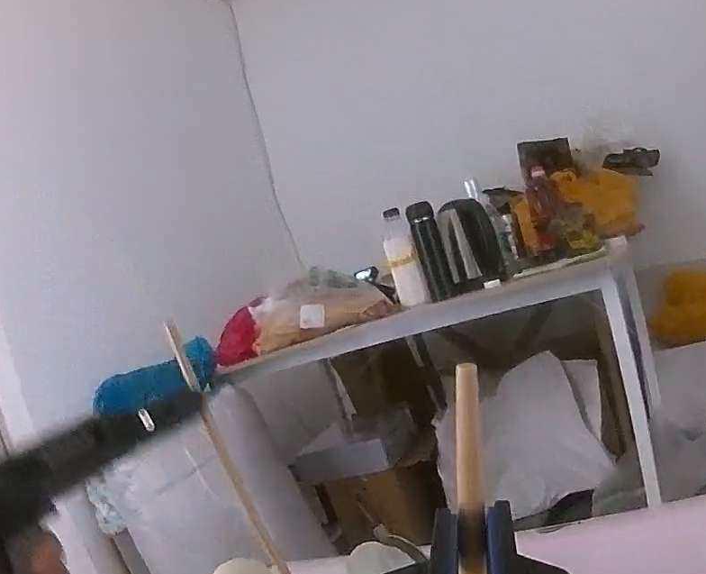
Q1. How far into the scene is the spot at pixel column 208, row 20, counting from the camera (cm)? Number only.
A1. 300.1

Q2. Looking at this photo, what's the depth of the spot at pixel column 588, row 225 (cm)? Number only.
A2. 132.2

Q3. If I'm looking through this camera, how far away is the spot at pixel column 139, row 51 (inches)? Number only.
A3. 98.2

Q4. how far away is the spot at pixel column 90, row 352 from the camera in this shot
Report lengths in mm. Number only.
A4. 1857

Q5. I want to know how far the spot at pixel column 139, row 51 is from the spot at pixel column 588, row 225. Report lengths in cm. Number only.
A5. 230.7

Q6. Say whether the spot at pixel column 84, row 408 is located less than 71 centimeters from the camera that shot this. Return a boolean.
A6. false

